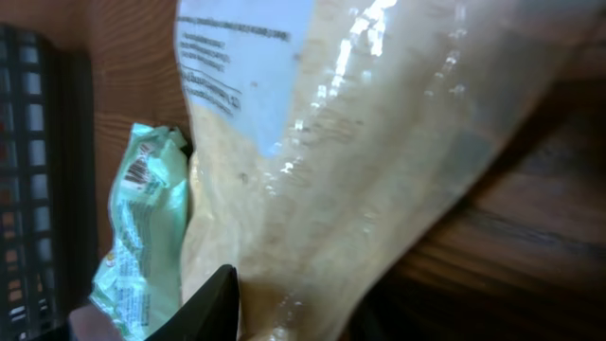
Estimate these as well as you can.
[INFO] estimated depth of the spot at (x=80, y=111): 35 cm.
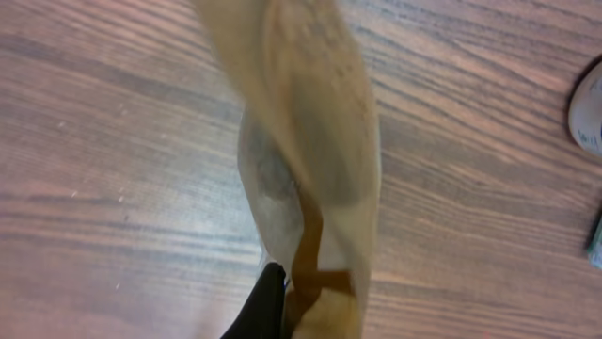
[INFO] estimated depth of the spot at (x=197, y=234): 22 cm.
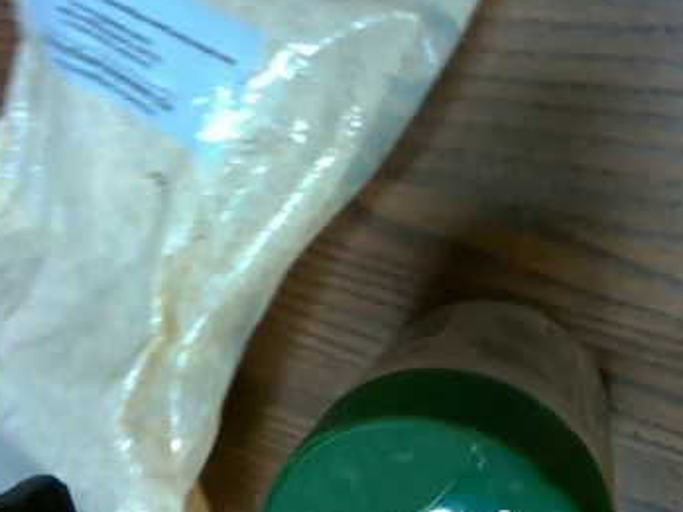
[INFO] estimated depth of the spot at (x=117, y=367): 19 cm.
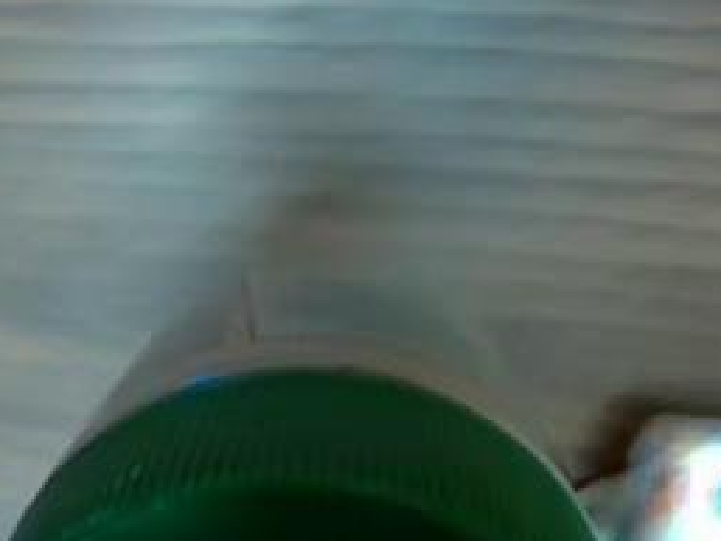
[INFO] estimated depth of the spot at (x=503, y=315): 24 cm.
